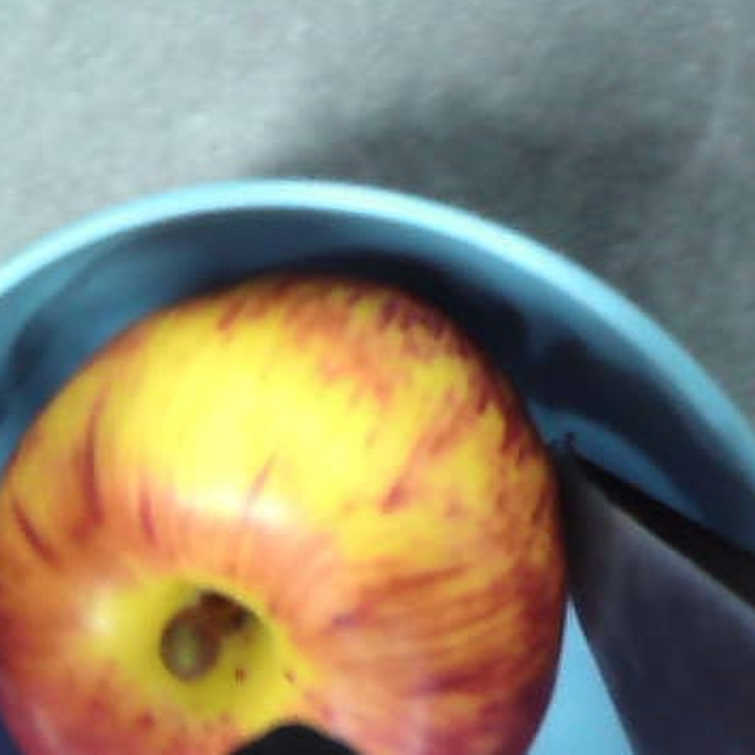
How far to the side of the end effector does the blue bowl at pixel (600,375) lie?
right 4.0 centimetres
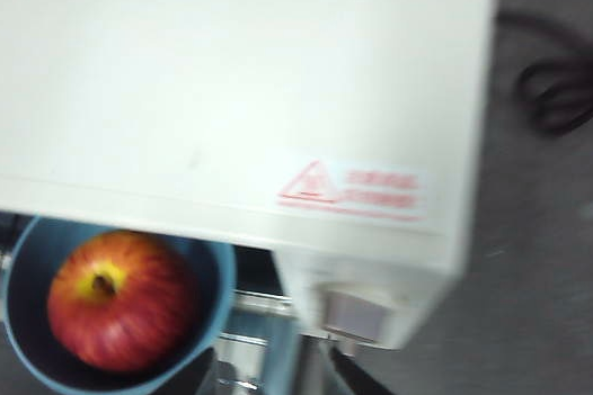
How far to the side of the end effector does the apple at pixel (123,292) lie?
left 7.3 centimetres
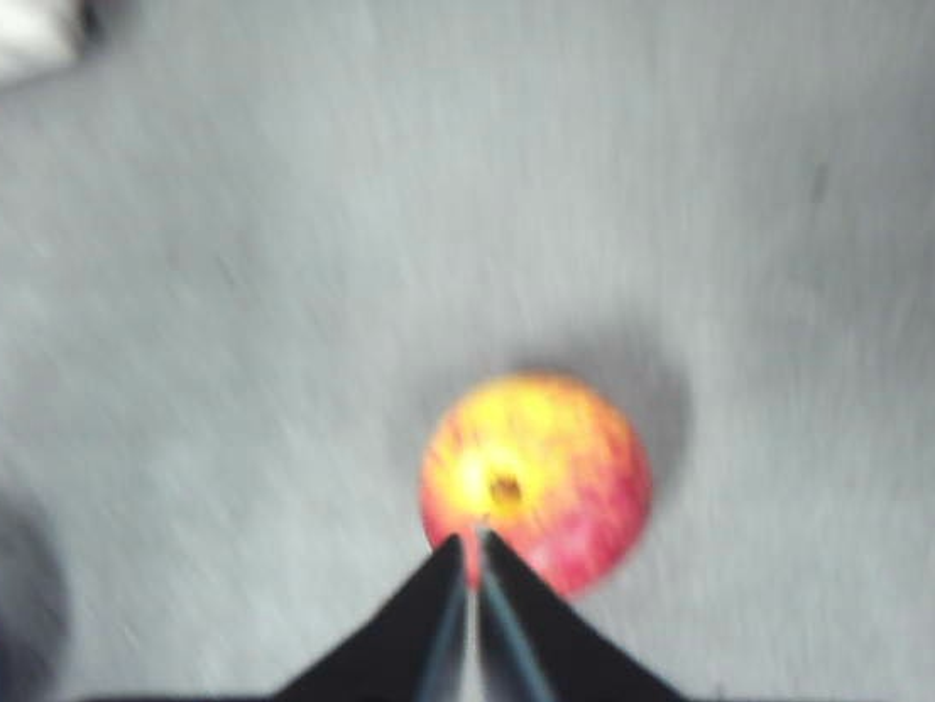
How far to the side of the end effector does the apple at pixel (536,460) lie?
right 1.9 centimetres
